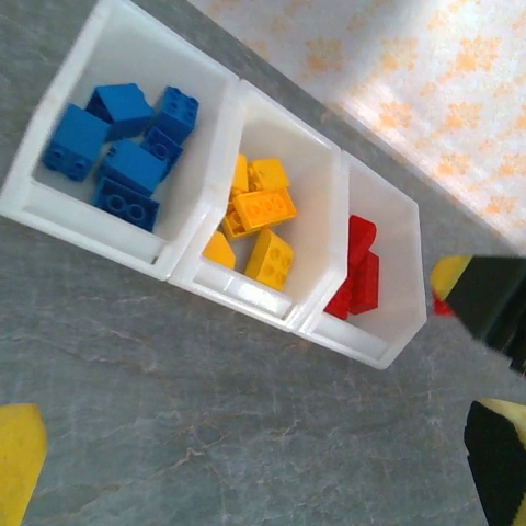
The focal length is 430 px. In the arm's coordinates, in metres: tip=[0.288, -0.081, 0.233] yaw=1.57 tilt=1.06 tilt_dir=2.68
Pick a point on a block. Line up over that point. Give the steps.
Block: pixel (72, 150)
Spot straight below the gripper: (26, 454)
Error right in the picture: about -0.017 m, after correcting for the viewing angle (in raw pixels, the point is right of the landing spot)
Error up in the picture: about 0.194 m
Picture right, in the arm's axes = (cos(yaw), sin(yaw)) = (cos(1.57), sin(1.57)) = (0.001, 1.000)
Picture up, in the arm's axes = (-sin(yaw), cos(yaw)) = (-1.000, 0.001)
Move = error right * picture right + error up * picture up = -0.017 * (0.001, 1.000) + 0.194 * (-1.000, 0.001) = (-0.194, -0.017) m
New position = tip + move = (0.288, -0.081) + (-0.194, -0.017) = (0.094, -0.098) m
Distance to move = sqrt((-0.194)^2 + (-0.017)^2) = 0.195 m
Lined up already (within 0.02 m)? 0.195 >= 0.02, so no
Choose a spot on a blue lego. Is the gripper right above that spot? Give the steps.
Blue lego: pixel (118, 104)
Spot straight below the gripper: (26, 454)
Error right in the picture: about 0.009 m
Error up in the picture: about 0.251 m
Picture right, in the arm's axes = (cos(yaw), sin(yaw)) = (cos(1.57), sin(1.57)) = (0.001, 1.000)
Picture up, in the arm's axes = (-sin(yaw), cos(yaw)) = (-1.000, 0.001)
Move = error right * picture right + error up * picture up = 0.009 * (0.001, 1.000) + 0.251 * (-1.000, 0.001) = (-0.251, 0.009) m
New position = tip + move = (0.288, -0.081) + (-0.251, 0.009) = (0.037, -0.072) m
Distance to move = sqrt((-0.251)^2 + 0.009^2) = 0.251 m
Lined up (within 0.02 m)? 0.251 >= 0.02, so no
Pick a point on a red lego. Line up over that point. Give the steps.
Red lego: pixel (365, 290)
Spot straight below the gripper: (26, 454)
Error right in the picture: about 0.285 m
Error up in the picture: about 0.158 m
Picture right, in the arm's axes = (cos(yaw), sin(yaw)) = (cos(1.57), sin(1.57)) = (0.001, 1.000)
Picture up, in the arm's axes = (-sin(yaw), cos(yaw)) = (-1.000, 0.001)
Move = error right * picture right + error up * picture up = 0.285 * (0.001, 1.000) + 0.158 * (-1.000, 0.001) = (-0.158, 0.285) m
New position = tip + move = (0.288, -0.081) + (-0.158, 0.285) = (0.130, 0.204) m
Distance to move = sqrt((-0.158)^2 + 0.285^2) = 0.326 m
Lined up already (within 0.02 m)? 0.326 >= 0.02, so no
